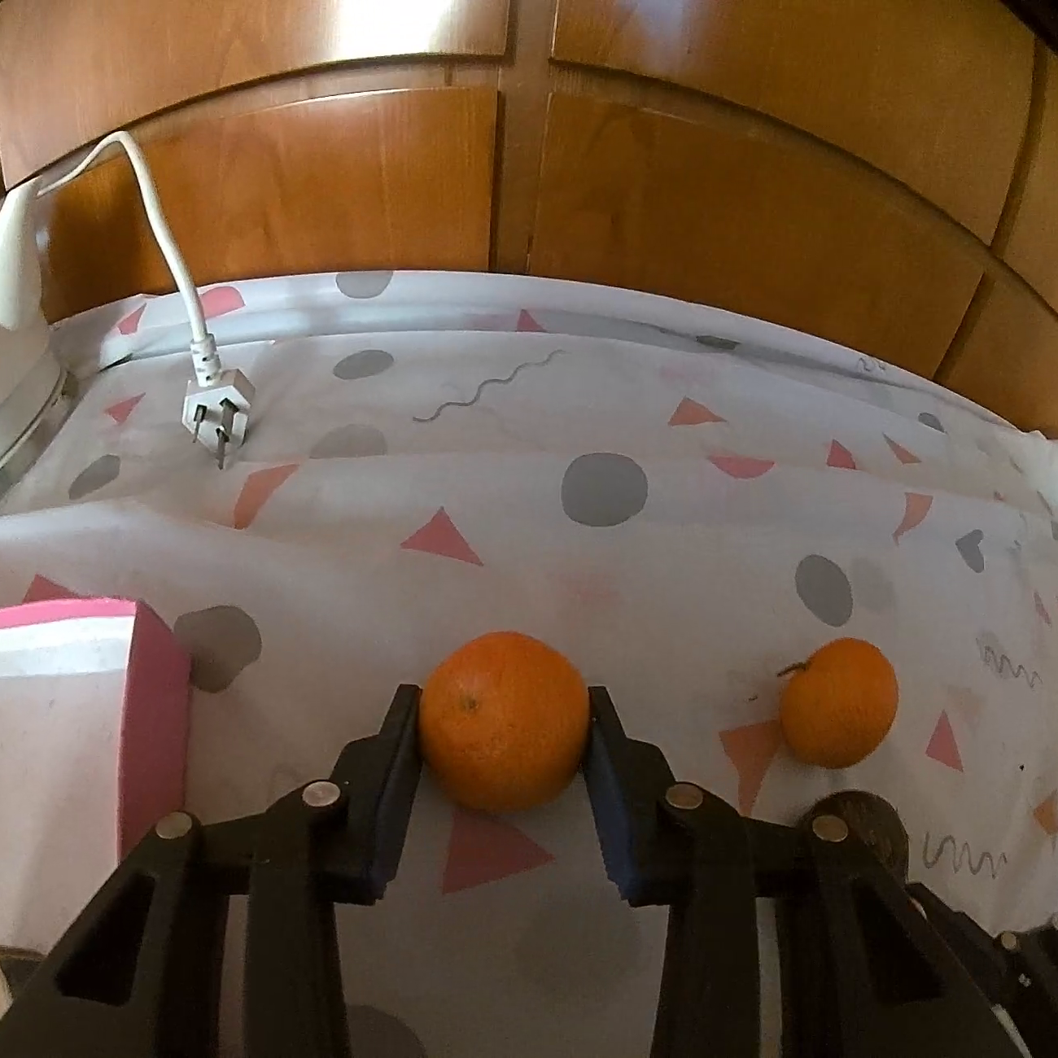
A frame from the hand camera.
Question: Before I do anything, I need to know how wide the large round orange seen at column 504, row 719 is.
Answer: 36 mm

